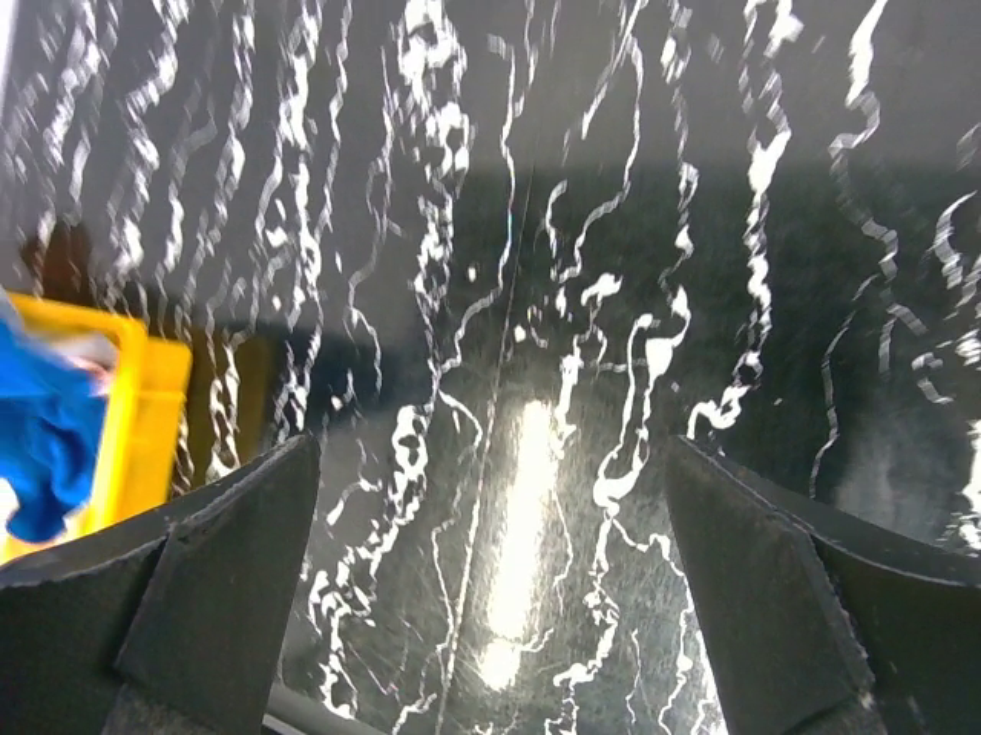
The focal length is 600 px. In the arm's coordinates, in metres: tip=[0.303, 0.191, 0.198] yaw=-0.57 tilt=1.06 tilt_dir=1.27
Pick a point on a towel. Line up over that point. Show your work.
Towel: pixel (52, 406)
Spot straight below the gripper: (643, 450)
Gap right in the picture ≈ -0.417 m
Gap up in the picture ≈ 0.033 m
Picture right, in the arm's axes = (cos(yaw), sin(yaw)) = (cos(-0.57), sin(-0.57)) = (0.842, -0.540)
Picture up, in the arm's axes = (-sin(yaw), cos(yaw)) = (0.540, 0.842)
Move = gap right × picture right + gap up × picture up = -0.417 × (0.842, -0.540) + 0.033 × (0.540, 0.842) = (-0.333, 0.253) m
Target = tip + move = (0.303, 0.191) + (-0.333, 0.253) = (-0.030, 0.444) m
Length of the move = √((-0.333)² + 0.253²) = 0.418 m
Lined up to begin with (within 0.02 m)? 0.418 ≥ 0.02, so no
